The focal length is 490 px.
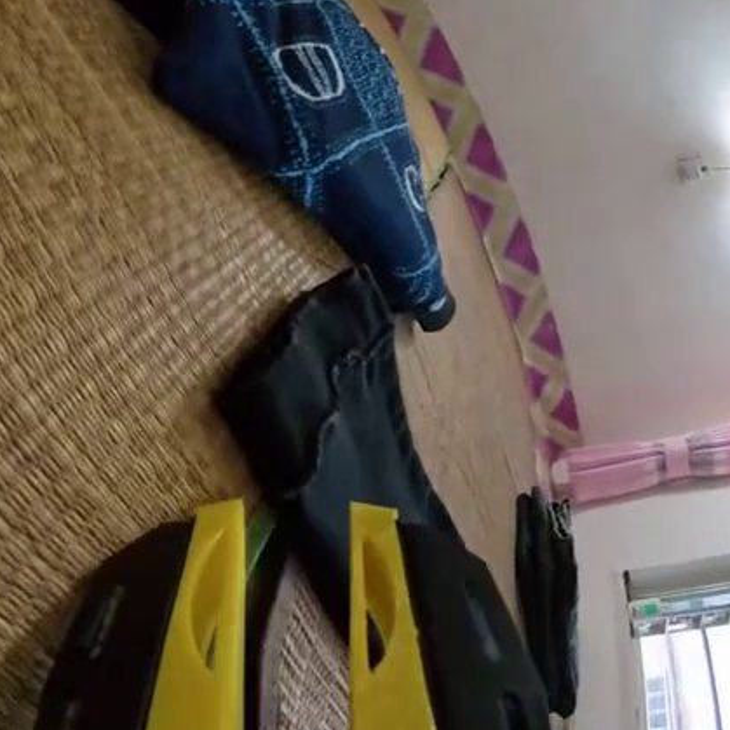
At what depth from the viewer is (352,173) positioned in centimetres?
39.1

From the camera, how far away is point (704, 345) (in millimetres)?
2453

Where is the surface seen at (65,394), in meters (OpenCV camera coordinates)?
(-0.106, 0.006, 0.156)

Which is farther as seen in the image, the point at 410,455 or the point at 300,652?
the point at 410,455

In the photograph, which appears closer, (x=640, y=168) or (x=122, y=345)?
(x=122, y=345)

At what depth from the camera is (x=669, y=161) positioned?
7.042 ft

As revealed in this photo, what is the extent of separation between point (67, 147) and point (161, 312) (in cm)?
9.1

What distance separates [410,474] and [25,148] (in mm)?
413

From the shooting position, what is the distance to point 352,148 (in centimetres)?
40.4

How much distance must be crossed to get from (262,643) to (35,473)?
14.6 centimetres

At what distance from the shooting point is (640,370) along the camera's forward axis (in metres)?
2.65

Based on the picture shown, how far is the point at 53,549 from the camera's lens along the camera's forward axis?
13.1 centimetres

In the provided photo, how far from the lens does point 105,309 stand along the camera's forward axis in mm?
188

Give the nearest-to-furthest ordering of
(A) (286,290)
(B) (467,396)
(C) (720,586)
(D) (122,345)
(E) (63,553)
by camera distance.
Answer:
(E) (63,553) → (D) (122,345) → (A) (286,290) → (B) (467,396) → (C) (720,586)

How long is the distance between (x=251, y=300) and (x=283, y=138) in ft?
0.41

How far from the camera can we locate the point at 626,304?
8.302 feet

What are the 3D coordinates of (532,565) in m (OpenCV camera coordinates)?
(0.387, 0.427, 1.009)

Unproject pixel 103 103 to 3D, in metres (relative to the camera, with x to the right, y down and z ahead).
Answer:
(-0.128, -0.146, 0.224)

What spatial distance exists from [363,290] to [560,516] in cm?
94.4

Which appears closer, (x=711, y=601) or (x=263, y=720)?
(x=263, y=720)

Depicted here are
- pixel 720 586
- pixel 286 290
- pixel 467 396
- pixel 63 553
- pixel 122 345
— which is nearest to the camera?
pixel 63 553

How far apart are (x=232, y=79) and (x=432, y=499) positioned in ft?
1.40

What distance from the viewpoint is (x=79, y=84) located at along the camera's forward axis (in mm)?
210
